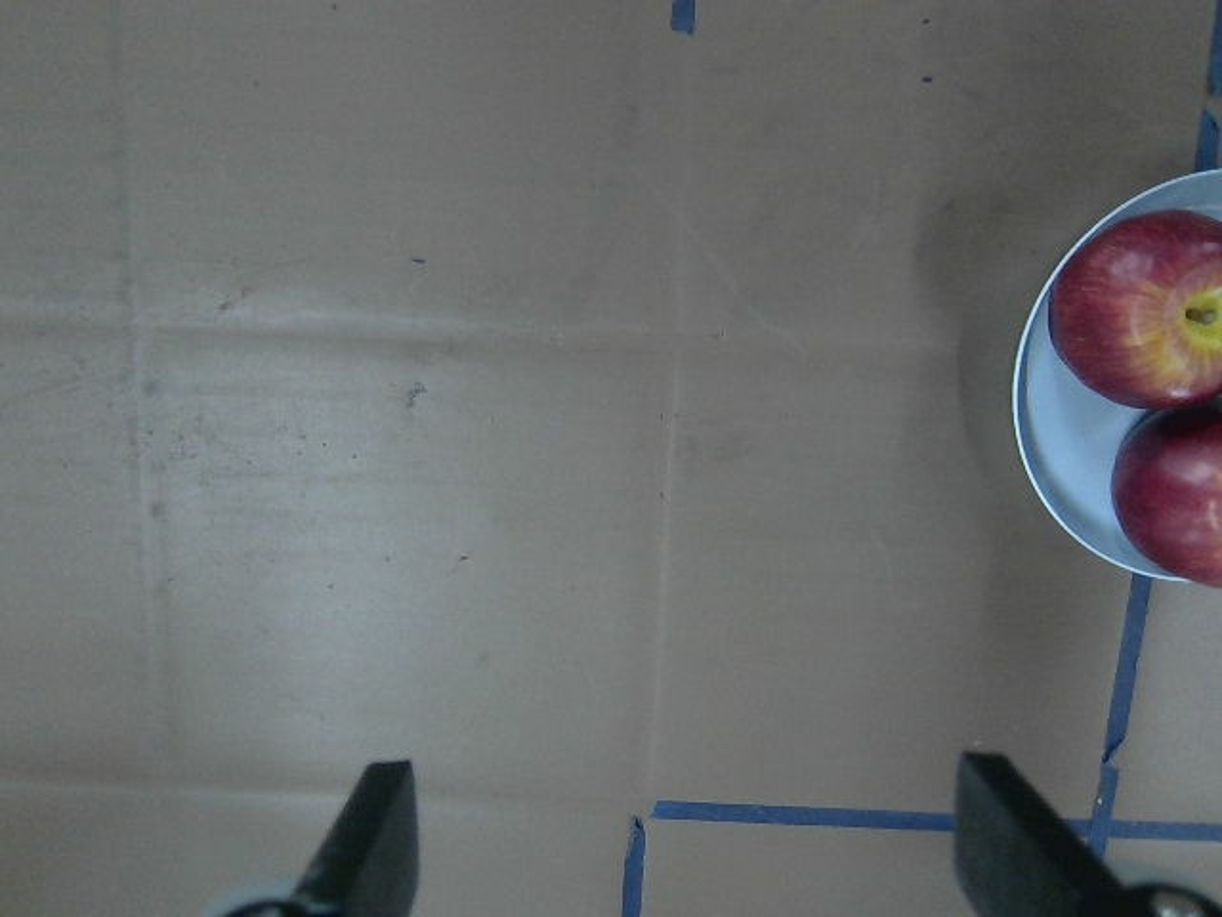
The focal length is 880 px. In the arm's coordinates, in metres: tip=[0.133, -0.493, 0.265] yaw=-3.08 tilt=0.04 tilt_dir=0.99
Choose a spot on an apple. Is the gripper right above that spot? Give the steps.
Apple: at (1135, 314)
Spot straight below the gripper: (654, 513)
Offset right in the picture: about 0.184 m
Offset up in the picture: about 0.088 m
Picture right, in the arm's axes = (cos(yaw), sin(yaw)) = (cos(-3.08), sin(-3.08)) = (-0.998, -0.062)
Picture up, in the arm's axes = (-sin(yaw), cos(yaw)) = (0.062, -0.998)
Move = offset right * picture right + offset up * picture up = 0.184 * (-0.998, -0.062) + 0.088 * (0.062, -0.998) = (-0.178, -0.099) m
Goal = tip + move = (0.133, -0.493) + (-0.178, -0.099) = (-0.045, -0.592) m
Length of the move = sqrt((-0.178)^2 + (-0.099)^2) = 0.204 m
Lined up (within 0.02 m)? 0.204 >= 0.02, so no
